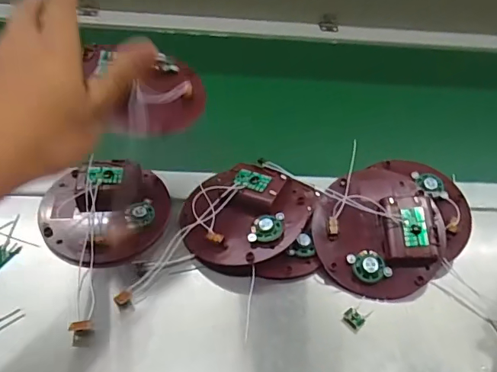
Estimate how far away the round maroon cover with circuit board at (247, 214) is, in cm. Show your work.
Endpoints: (179, 215), (311, 214)
Physical size ≈ 12.6 cm
Size in the image = √((311 - 179)² + (215 - 214)²) = 132 px
Focal length ≈ 460 px
Distance = focal length · physical size / size in the image = 460 · 12.6 / 132 = 43.9 cm
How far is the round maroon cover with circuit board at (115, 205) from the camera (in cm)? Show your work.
Endpoints: (37, 213), (169, 213)
Physical size ≈ 13.0 cm
Size in the image = 169 - 37 = 132 px
Distance = focal length · physical size / size in the image = 460 · 13.0 / 132 = 45.3 cm
